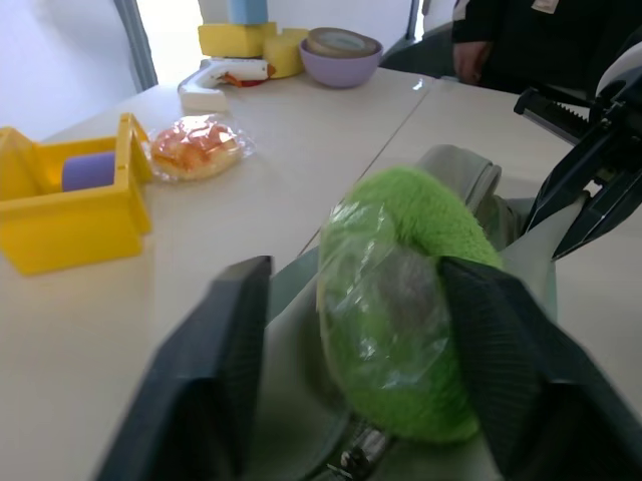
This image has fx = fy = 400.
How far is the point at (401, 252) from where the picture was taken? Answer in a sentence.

From where the picture was taken, the point at (401, 252) is about 4.3 in away.

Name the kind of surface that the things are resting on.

They are on a smooth, pale, off-white tabletop.

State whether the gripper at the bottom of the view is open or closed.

It is open.

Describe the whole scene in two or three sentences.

Two dark gripper fingers reach in from the bottom of the view toward a fuzzy green item with clear plastic on it, resting on a grey-green fabric item. Behind it on the pale tabletop are a yellow bin with a purple object inside, a bread-like item in clear wrapping, a purple bowl and some yellow objects. Another black gripper is at the right, and part of a person in dark clothing shows in the background.

